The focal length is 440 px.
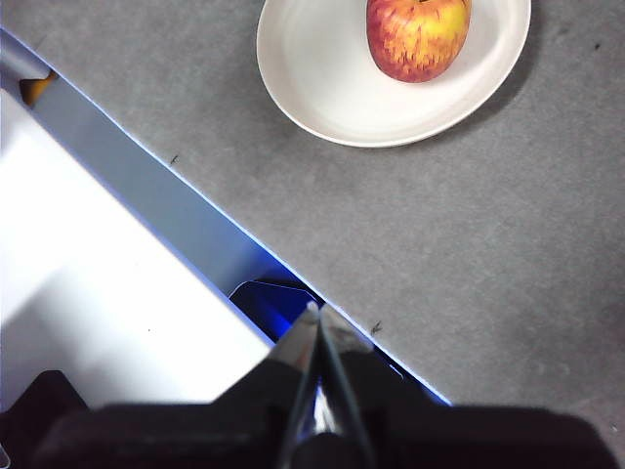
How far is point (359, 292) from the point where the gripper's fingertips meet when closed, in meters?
0.18

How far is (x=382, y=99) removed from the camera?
13.22 inches

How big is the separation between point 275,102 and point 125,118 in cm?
14.5

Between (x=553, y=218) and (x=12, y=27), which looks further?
(x=12, y=27)

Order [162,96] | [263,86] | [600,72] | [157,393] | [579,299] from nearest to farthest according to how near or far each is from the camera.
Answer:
[579,299]
[600,72]
[157,393]
[263,86]
[162,96]

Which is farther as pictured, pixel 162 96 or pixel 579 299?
pixel 162 96

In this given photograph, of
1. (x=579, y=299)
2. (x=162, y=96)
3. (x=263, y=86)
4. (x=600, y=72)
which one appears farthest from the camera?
(x=162, y=96)

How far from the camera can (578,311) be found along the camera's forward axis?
0.27 m

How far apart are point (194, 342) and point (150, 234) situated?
0.11 meters

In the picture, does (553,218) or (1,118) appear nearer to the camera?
(553,218)

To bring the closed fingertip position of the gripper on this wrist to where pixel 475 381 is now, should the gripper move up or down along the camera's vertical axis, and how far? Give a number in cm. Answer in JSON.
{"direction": "down", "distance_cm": 6.7}

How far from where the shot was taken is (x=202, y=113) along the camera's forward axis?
0.38 m

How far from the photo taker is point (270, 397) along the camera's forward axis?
8.1cm

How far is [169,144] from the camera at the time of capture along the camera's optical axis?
0.38m

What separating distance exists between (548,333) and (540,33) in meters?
0.21

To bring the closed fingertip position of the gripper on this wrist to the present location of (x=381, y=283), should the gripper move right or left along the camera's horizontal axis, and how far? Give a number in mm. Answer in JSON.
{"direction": "right", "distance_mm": 43}

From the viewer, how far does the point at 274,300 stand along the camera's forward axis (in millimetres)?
990

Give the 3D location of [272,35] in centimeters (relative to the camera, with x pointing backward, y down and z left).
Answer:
(-37.0, -16.5, 4.0)

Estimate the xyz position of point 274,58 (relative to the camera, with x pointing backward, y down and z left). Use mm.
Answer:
(-367, -145, 38)

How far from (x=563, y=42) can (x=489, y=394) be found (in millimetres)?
247

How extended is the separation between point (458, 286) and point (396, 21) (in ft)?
0.57

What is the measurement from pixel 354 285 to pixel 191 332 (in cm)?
13.6

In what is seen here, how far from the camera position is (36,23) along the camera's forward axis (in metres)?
0.46

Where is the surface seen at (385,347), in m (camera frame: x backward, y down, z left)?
(-0.297, 0.077, -0.044)

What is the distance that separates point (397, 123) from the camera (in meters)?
0.33

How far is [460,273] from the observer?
295 mm

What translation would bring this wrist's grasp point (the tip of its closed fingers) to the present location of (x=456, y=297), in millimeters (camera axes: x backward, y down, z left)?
(-158, 17, -90)
